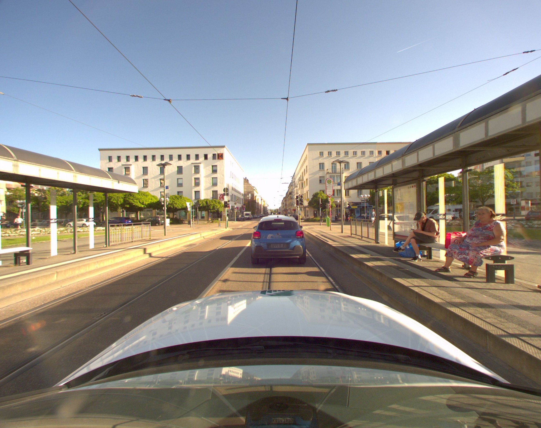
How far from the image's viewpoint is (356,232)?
34.8 feet

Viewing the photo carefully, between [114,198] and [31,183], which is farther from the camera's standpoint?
[114,198]

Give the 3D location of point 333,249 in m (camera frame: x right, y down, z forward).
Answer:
(2.18, 1.35, 7.48)

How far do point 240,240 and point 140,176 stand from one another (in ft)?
159

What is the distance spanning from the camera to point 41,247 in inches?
389

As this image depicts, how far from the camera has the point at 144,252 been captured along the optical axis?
7.66 m

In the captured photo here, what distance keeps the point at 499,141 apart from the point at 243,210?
227ft

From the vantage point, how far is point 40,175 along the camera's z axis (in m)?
4.96

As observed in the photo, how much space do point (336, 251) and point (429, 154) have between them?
4215mm

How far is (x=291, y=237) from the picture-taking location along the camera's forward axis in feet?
19.5

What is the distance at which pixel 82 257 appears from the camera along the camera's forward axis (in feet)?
20.0

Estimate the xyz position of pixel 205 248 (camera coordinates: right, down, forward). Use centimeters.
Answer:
(-317, 163, 937)

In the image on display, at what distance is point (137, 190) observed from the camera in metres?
8.41

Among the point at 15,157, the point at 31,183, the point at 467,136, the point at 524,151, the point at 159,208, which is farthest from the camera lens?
the point at 159,208

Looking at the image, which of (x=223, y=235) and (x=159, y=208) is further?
(x=159, y=208)

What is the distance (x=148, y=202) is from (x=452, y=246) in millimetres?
44105

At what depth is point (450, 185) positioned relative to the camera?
119 feet

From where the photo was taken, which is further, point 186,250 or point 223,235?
point 223,235

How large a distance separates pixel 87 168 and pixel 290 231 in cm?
659

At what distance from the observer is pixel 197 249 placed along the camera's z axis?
9.14 meters

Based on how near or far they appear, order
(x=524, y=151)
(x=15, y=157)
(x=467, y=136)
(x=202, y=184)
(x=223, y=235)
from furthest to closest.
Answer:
1. (x=202, y=184)
2. (x=223, y=235)
3. (x=15, y=157)
4. (x=524, y=151)
5. (x=467, y=136)

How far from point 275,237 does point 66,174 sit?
6027 mm

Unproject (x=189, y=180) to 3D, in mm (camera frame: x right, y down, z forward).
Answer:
(-20266, -7708, 48529)
